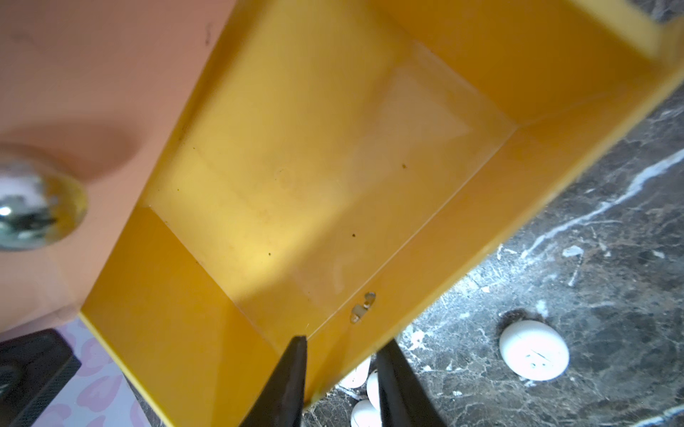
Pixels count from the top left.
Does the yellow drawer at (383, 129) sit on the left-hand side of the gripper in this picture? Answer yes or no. No
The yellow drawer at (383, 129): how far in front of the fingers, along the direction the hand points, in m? 0.084 m
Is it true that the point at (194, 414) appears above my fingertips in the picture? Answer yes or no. No
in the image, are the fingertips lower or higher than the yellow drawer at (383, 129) Lower
